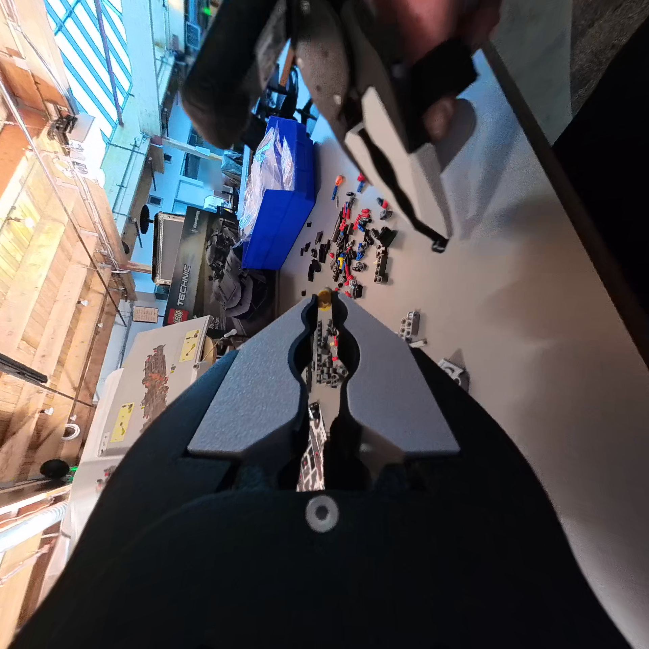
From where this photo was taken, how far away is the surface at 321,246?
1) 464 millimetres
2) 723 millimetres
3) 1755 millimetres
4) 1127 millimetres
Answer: 1)
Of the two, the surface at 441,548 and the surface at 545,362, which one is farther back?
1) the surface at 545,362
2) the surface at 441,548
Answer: 1)
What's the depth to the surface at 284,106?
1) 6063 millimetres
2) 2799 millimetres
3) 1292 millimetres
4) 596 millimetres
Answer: 2)
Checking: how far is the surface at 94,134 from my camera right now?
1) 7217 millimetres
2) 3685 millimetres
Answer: 2)
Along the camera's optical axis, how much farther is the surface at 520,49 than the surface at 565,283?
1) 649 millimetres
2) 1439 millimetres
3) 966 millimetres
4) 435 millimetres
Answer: 4)
